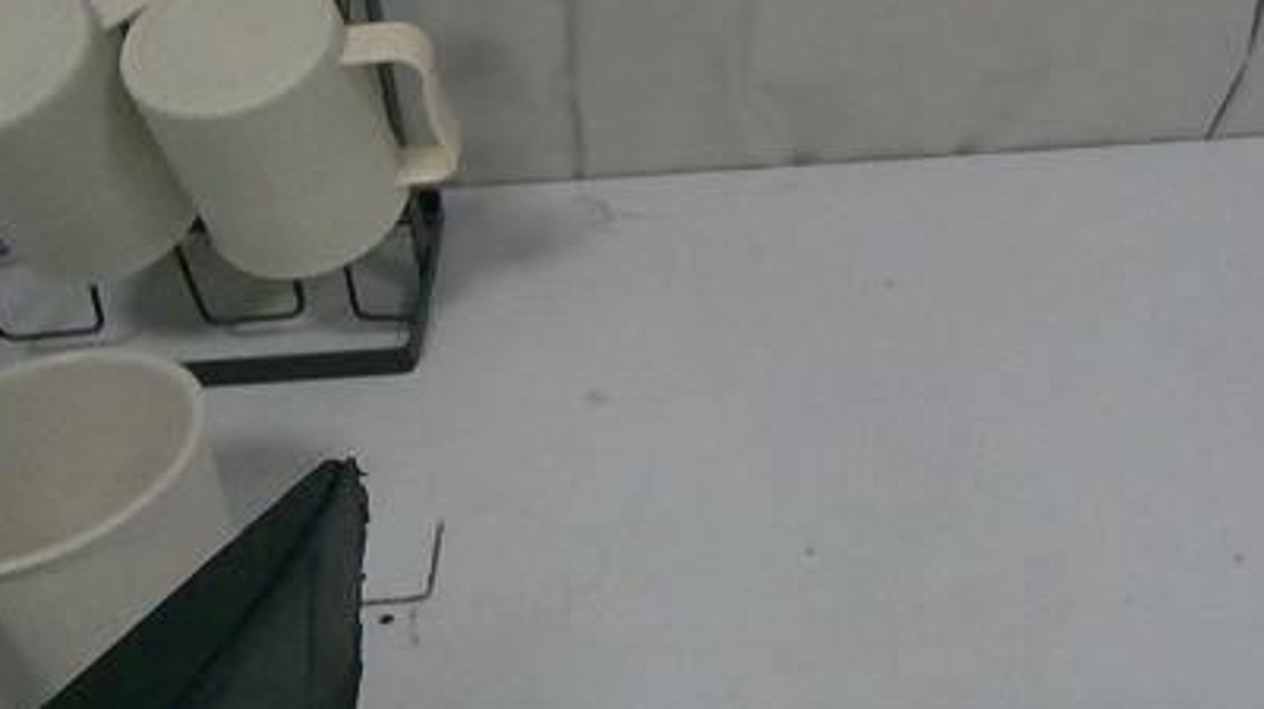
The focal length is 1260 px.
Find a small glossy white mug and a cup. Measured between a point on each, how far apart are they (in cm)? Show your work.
Small glossy white mug: pixel (52, 493), depth: about 40.5 cm
Cup: pixel (256, 92), depth: about 41.9 cm
Offset in the image plane: about 14.5 cm
Depth offset = 41.9 - 40.5 = 1.4 cm
Total distance = sqrt(offset in the image plane^2 + depth offset^2) = sqrt(14.5^2 + 1.4^2) = 14.6 cm
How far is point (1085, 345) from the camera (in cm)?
53.1
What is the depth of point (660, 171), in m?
0.656
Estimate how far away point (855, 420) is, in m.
0.492
